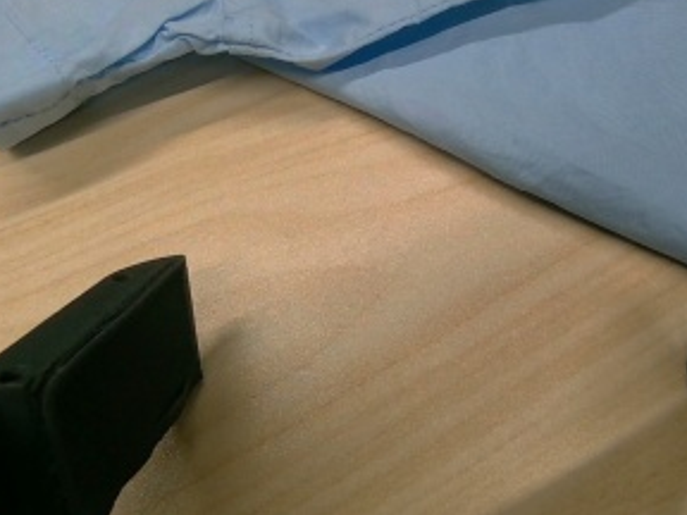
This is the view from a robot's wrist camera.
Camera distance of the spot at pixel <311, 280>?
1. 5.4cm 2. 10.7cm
2
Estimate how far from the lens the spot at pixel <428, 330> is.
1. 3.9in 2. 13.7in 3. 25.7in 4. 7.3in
1
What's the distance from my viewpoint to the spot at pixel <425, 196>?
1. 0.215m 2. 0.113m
2
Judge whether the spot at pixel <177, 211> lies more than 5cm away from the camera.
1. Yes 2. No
1
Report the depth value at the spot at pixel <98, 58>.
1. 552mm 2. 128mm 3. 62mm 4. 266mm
2
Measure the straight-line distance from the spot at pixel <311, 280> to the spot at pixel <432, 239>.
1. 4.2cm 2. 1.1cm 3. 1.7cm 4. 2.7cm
4
